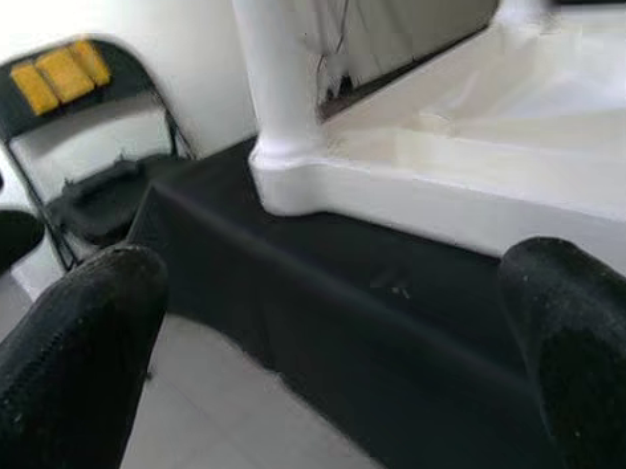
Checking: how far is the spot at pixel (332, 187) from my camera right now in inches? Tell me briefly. It's about 12.6 inches away.
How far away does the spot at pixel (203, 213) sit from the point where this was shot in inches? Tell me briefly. It's roughly 15.5 inches from the lens.
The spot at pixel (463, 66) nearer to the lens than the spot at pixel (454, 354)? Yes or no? no
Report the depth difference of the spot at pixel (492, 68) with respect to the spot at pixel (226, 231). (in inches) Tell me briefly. 2.3 inches more distance.
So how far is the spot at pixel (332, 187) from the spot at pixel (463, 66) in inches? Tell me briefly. The distance is about 7.8 inches.
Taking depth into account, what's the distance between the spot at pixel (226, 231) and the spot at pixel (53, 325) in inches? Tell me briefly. The distance is about 12.2 inches.
